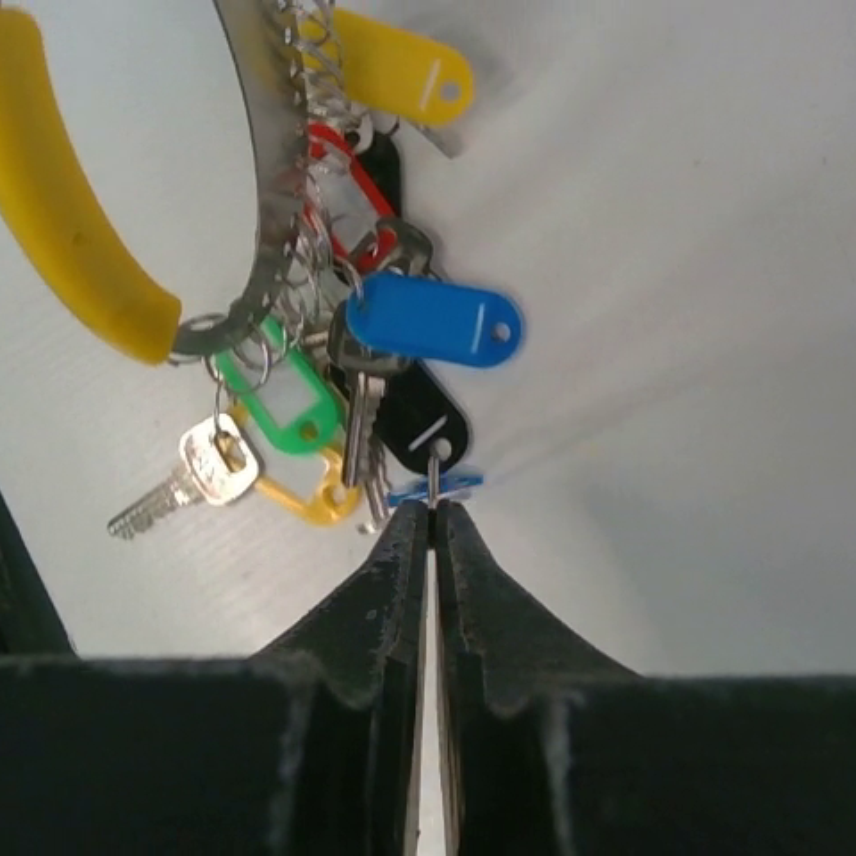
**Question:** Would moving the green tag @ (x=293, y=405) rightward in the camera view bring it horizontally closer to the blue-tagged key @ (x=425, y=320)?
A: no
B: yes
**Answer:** B

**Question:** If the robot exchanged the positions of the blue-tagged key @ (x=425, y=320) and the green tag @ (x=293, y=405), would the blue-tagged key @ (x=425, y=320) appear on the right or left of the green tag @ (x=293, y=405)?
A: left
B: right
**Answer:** A

